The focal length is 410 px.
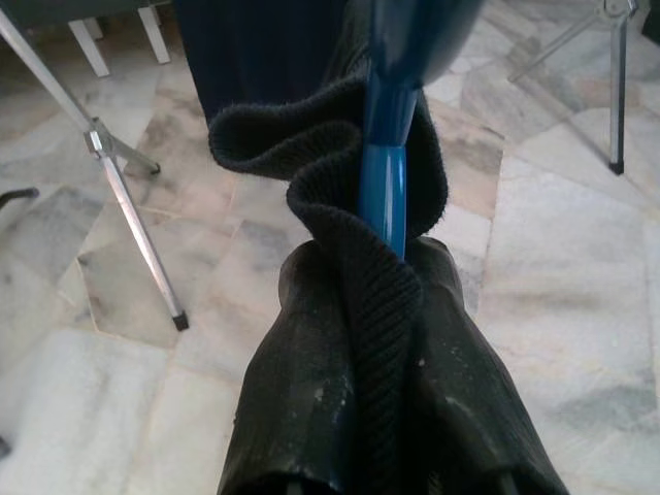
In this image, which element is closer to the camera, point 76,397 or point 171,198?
point 76,397

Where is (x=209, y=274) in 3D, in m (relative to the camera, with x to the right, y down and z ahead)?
(-0.250, 0.052, 0.857)

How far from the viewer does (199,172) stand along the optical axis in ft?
3.340

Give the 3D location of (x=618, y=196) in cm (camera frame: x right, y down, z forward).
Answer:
(68.0, -12.6, 96.4)

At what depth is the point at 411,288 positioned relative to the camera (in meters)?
0.061

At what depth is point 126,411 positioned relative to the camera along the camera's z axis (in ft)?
2.334

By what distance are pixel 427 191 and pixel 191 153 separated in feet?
3.524

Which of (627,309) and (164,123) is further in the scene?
(164,123)

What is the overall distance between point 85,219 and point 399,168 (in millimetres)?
1050

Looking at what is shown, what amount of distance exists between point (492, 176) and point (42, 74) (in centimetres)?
90.7

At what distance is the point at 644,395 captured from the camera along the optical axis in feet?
2.345

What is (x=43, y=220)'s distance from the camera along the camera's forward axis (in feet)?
3.115

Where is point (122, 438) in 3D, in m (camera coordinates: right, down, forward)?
(-0.349, 0.318, 0.688)

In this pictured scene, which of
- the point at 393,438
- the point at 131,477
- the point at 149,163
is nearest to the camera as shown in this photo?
the point at 393,438

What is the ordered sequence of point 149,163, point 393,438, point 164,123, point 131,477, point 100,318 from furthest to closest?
point 164,123 → point 149,163 → point 100,318 → point 131,477 → point 393,438

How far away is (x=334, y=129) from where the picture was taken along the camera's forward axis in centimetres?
8.1

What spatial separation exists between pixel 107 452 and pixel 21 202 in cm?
65.8

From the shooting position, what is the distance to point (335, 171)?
7.6cm

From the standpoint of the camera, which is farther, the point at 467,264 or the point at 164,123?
the point at 164,123

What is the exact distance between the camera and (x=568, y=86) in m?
1.196

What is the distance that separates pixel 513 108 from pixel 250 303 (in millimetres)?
897

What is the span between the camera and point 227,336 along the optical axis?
784 millimetres

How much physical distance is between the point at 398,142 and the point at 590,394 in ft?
2.724
